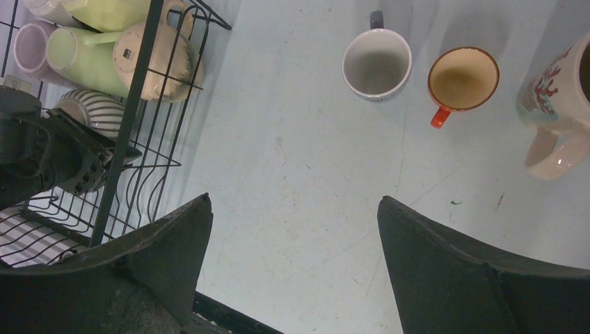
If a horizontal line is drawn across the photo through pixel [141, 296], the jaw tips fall above it.
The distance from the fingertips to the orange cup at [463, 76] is 0.294 m.
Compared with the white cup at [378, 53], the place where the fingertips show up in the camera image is lower.
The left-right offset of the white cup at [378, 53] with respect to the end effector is 0.092 m right.
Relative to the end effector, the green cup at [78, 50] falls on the left.
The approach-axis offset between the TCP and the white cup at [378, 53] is 0.225 m.
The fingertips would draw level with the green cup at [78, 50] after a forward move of 0.272 m.
